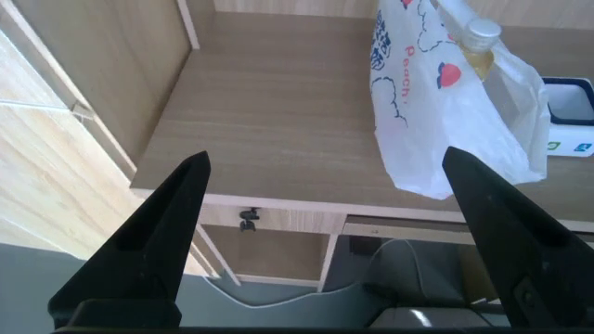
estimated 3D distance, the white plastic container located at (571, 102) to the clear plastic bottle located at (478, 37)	234 millimetres
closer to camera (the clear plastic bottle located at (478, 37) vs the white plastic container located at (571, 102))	the clear plastic bottle
